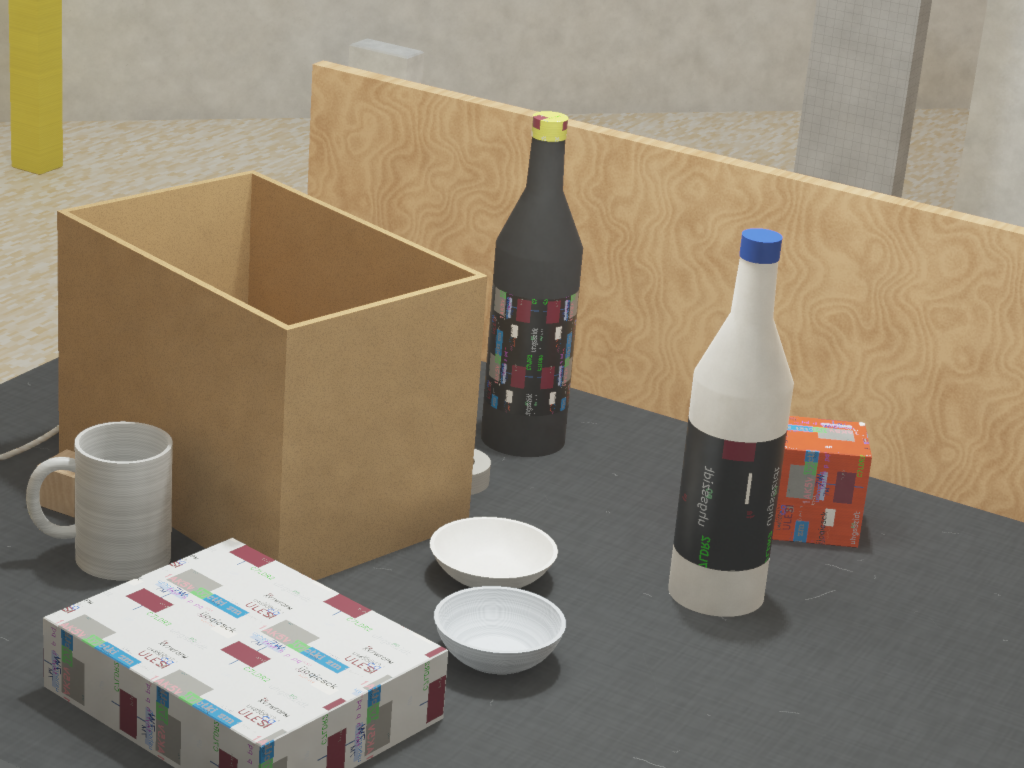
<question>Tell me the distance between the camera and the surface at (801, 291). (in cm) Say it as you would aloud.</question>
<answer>Two hundred thirteen centimetres</answer>
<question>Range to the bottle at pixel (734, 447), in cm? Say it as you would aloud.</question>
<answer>One hundred sixty-five centimetres</answer>
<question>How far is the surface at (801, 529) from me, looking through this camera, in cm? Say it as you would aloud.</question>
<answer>One hundred eighty-two centimetres</answer>
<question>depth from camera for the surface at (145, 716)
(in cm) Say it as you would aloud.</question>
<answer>One hundred forty-seven centimetres</answer>
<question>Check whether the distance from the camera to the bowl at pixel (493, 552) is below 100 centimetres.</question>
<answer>Nope</answer>
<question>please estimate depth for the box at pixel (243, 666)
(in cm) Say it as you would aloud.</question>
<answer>One hundred forty-eight centimetres</answer>
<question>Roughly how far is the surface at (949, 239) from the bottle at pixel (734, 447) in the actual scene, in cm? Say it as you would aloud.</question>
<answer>Forty-nine centimetres</answer>
